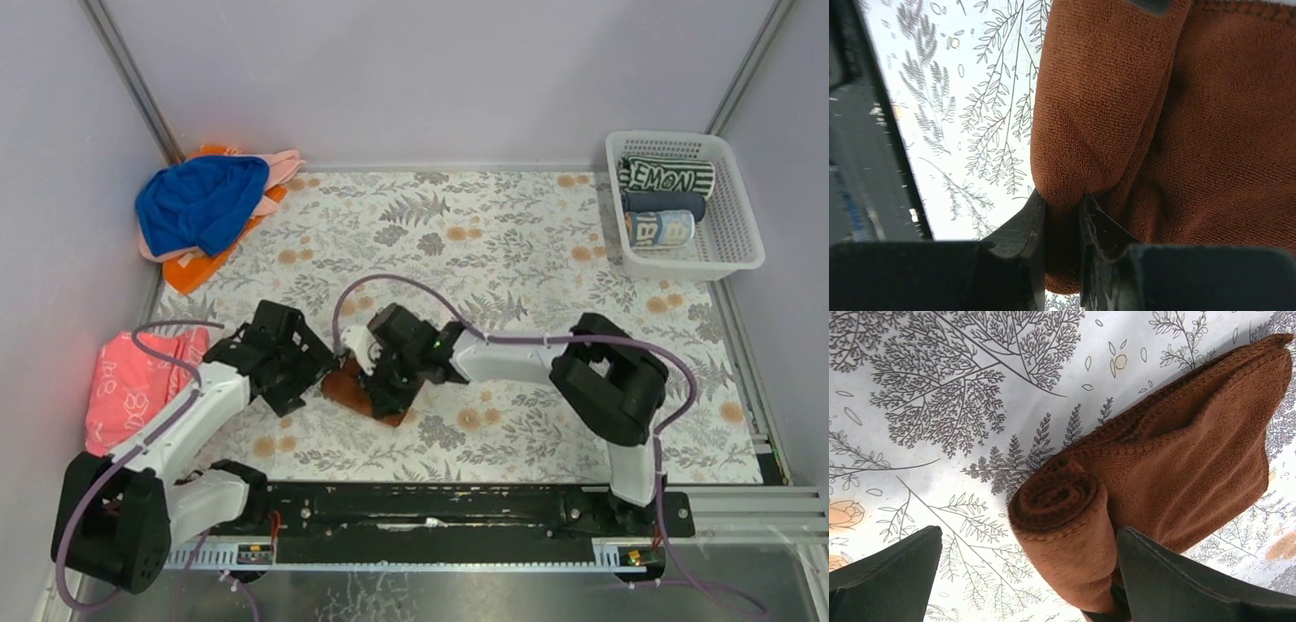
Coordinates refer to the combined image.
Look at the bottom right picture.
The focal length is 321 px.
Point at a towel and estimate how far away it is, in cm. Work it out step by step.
Location: (1179, 452)
Endpoints: (1037, 570), (1291, 372)
Apparent size = sqrt((1291 - 1037)^2 + (570 - 372)^2) = 322 px
Actual size: about 19.7 cm
Distance from the camera = focal length * actual size / apparent size = 321 * 19.7 / 322 = 19.6 cm
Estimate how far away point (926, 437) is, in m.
0.151
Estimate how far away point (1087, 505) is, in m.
0.156
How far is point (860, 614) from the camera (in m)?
0.081
